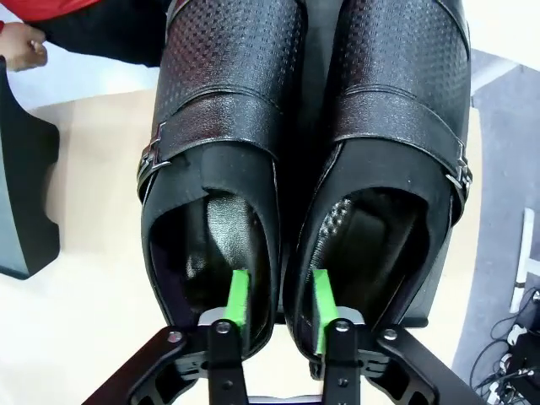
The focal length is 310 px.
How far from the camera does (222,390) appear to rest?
0.08 metres

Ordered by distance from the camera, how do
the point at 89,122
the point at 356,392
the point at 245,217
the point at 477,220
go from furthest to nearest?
the point at 89,122 > the point at 477,220 > the point at 245,217 > the point at 356,392

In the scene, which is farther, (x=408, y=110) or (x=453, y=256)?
(x=453, y=256)

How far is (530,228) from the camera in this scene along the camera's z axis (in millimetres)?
1051

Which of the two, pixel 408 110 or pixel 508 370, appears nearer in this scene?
pixel 408 110

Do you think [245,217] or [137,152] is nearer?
[245,217]

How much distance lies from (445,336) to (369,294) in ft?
0.74

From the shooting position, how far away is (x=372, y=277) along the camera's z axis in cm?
13.6

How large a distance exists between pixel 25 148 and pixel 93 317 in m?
0.22

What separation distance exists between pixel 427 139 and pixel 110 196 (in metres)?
0.31

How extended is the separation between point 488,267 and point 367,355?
4.536ft

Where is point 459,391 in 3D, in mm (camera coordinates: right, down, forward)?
(60, 58, 71)

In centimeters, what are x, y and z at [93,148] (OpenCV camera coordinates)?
(-20.6, -7.0, 30.9)

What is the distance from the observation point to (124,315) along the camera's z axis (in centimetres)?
31.5

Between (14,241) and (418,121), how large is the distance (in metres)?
0.38

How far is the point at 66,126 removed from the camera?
1.027 feet

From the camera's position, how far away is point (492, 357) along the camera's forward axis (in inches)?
43.76

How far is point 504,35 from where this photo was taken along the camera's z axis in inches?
10.02

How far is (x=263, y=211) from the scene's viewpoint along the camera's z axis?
12.7 cm

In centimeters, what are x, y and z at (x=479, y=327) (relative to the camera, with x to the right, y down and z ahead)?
(97.6, 55.8, 111.6)

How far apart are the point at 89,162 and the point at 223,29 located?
0.841 ft

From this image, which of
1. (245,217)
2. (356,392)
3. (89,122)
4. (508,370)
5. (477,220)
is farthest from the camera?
(508,370)

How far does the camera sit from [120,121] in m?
0.30
